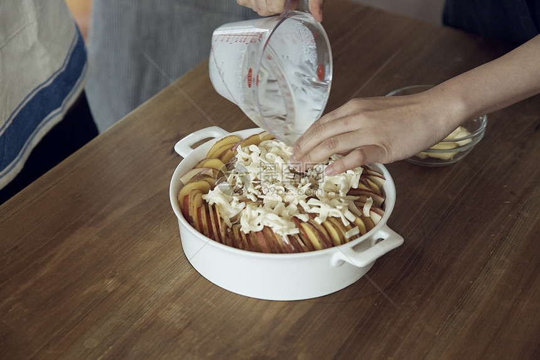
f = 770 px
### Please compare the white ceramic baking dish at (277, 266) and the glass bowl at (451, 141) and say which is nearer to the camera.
The closer one is the white ceramic baking dish.

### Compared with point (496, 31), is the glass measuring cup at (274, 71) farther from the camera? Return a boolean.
false

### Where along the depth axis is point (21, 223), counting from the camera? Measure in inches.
That's 33.1 inches.

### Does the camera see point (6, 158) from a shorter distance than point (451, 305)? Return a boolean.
false

